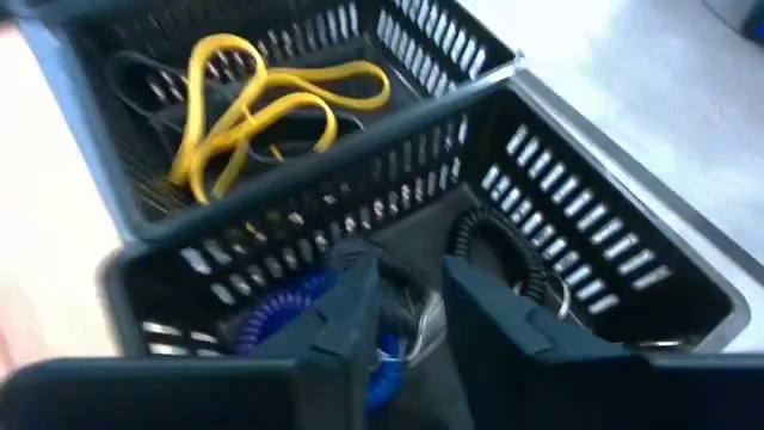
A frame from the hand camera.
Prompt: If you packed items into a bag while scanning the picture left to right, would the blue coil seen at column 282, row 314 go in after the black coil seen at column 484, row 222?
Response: no

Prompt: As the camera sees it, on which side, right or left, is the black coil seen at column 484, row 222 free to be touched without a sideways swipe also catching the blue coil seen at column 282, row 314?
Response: right

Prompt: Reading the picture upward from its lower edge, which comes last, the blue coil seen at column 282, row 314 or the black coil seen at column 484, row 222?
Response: the black coil

